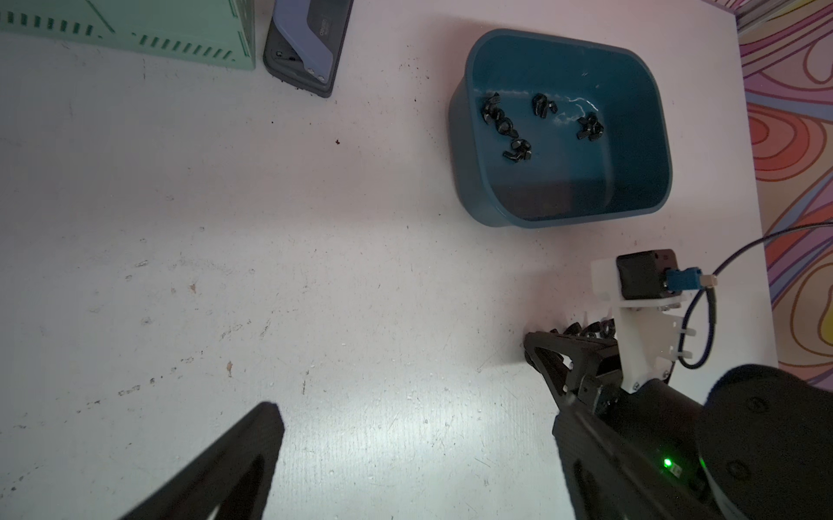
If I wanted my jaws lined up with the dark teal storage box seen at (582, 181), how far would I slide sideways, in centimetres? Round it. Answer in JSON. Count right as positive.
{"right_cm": 20}
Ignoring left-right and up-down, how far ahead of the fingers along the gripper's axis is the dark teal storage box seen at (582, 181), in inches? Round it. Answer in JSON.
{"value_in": 12}
